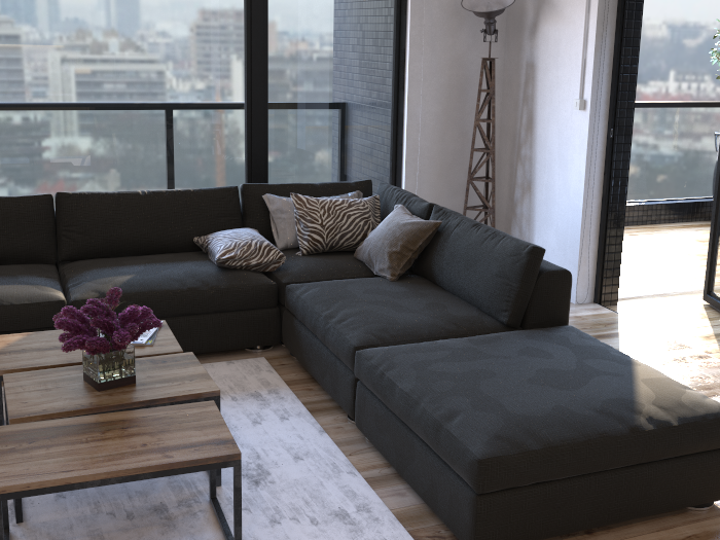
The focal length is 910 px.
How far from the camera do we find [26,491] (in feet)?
7.98

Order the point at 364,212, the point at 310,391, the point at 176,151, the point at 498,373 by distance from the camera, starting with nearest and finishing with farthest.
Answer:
the point at 498,373 < the point at 310,391 < the point at 364,212 < the point at 176,151

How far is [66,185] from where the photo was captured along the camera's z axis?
17.1 ft

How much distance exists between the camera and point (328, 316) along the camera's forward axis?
12.8 feet

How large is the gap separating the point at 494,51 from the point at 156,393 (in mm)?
3720

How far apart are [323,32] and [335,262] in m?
1.65

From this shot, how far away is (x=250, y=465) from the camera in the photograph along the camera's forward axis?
3.30m

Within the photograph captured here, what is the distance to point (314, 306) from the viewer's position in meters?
4.05

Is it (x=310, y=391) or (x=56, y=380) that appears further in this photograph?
(x=310, y=391)

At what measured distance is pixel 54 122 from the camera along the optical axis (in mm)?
5101

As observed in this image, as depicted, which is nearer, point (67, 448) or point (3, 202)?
point (67, 448)

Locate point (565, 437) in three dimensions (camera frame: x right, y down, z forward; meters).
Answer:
(0.62, 0.51, 2.76)

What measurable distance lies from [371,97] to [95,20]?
5.61ft

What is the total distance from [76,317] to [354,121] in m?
3.02

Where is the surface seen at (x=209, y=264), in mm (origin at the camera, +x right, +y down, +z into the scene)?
(-751, -27, 4584)

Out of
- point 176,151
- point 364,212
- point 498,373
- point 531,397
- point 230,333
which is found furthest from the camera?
point 176,151

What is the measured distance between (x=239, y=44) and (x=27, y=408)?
305cm

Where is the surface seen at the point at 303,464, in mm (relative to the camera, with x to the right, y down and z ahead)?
(-201, 699, 3317)

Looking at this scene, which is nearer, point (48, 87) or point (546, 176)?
point (48, 87)

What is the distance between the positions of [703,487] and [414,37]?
11.6 ft

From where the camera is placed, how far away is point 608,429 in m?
2.82

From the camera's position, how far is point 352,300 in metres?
4.02

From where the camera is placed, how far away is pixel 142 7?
512 cm
